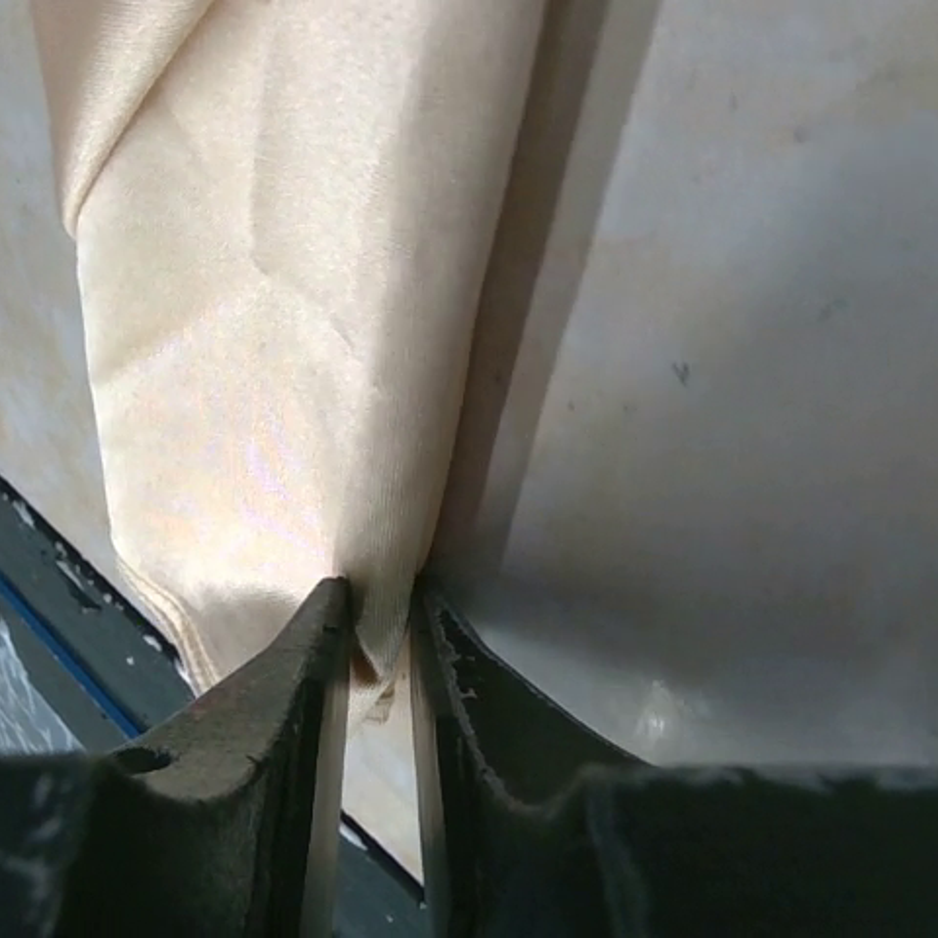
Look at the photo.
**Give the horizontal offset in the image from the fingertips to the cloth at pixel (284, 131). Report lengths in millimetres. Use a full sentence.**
I need to move sideways to line up with the cloth at pixel (284, 131), and the move is 13 millimetres to the left.

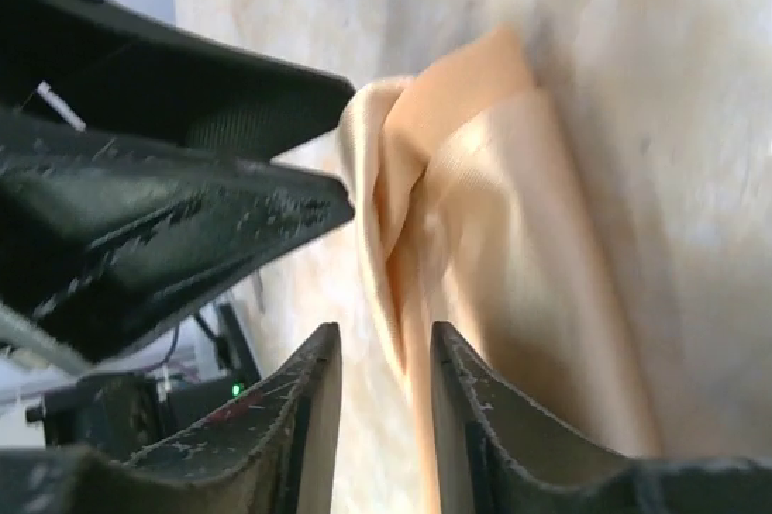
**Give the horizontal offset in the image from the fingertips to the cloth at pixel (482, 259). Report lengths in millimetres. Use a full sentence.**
I need to move sideways to line up with the cloth at pixel (482, 259), and the move is 22 millimetres to the right.

